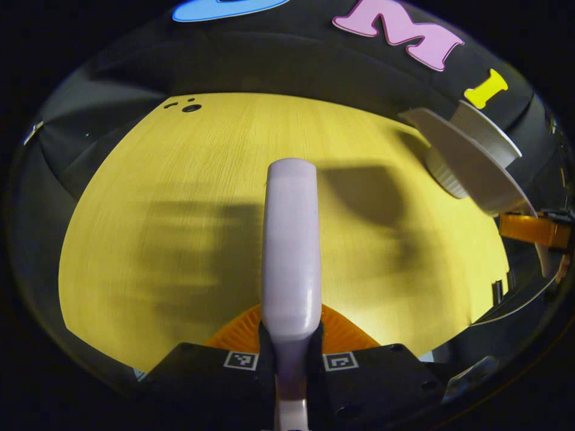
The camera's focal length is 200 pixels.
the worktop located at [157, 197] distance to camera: 24 cm
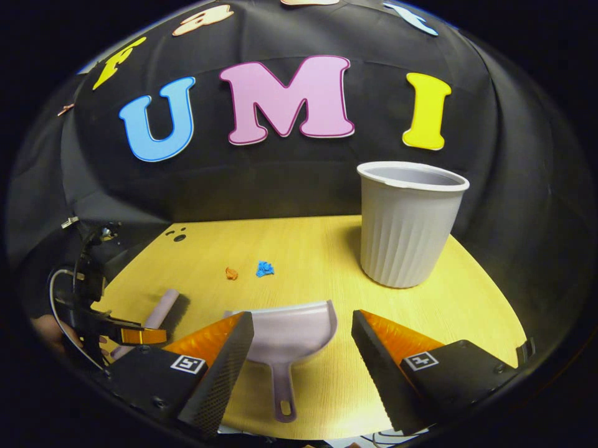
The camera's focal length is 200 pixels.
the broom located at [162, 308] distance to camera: 27 cm
